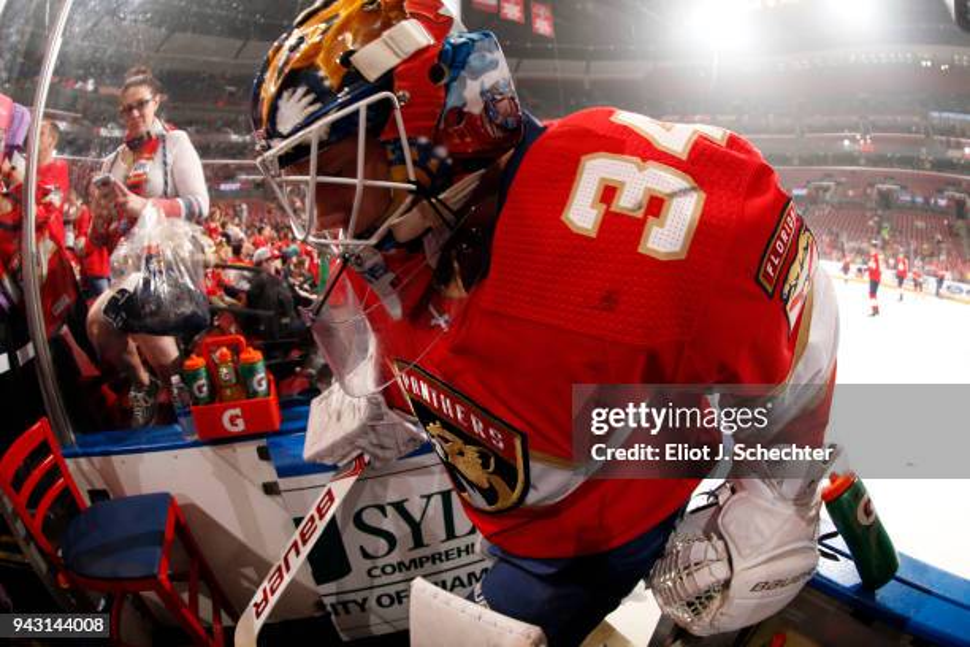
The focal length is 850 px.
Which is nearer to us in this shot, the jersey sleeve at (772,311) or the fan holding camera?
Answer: The jersey sleeve
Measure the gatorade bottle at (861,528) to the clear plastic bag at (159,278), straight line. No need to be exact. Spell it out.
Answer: Two hundred thirty-six centimetres
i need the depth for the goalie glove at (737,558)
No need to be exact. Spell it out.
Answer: One hundred thirty-six centimetres
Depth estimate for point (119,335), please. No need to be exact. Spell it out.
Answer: Three hundred fourteen centimetres
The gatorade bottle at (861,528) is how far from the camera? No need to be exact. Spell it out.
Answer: One hundred seventy-two centimetres
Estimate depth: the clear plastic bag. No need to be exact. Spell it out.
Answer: Two hundred ninety-eight centimetres
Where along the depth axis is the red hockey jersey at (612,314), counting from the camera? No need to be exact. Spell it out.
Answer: One hundred twenty-five centimetres
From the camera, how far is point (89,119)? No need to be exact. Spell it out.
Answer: Three hundred fifteen centimetres
